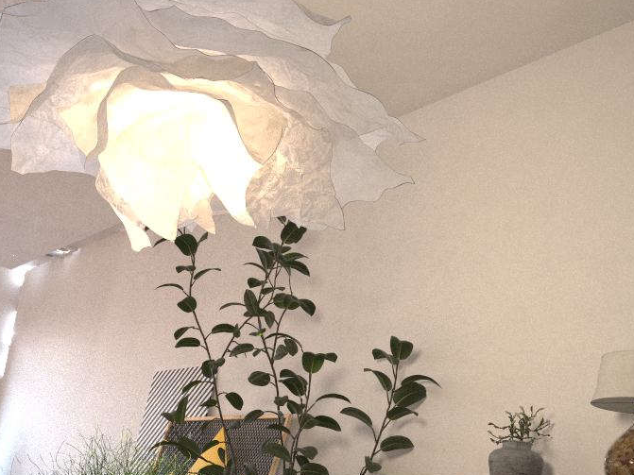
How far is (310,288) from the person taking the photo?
5.74m

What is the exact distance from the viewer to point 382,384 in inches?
182

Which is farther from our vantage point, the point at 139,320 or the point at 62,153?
the point at 139,320

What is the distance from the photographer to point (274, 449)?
445 centimetres

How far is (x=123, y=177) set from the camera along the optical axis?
1.81 meters

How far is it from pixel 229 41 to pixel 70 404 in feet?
23.5

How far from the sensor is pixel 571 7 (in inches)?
172

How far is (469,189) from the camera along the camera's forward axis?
4905mm

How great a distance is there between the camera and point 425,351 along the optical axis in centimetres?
476

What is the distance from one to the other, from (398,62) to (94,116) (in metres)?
3.42

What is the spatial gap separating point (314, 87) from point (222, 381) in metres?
4.57

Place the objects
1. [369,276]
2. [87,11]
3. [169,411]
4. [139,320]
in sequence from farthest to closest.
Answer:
[139,320]
[169,411]
[369,276]
[87,11]

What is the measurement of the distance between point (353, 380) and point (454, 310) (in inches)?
32.8

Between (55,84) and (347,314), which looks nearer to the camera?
(55,84)

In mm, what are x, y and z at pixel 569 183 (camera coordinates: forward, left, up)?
(4390, -1272, 266)

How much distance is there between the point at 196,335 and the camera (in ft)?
21.9

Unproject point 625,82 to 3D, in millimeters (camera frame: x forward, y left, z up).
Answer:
(4333, -1515, 755)

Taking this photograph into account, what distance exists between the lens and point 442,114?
208 inches

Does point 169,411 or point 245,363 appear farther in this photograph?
point 169,411

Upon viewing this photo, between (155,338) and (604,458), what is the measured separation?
4534mm

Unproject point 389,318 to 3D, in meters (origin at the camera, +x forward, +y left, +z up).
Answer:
(5.06, -0.44, -0.49)

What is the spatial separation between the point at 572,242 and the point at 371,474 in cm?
171

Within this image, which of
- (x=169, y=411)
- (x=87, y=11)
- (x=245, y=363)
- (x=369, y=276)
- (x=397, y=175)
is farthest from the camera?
(x=169, y=411)
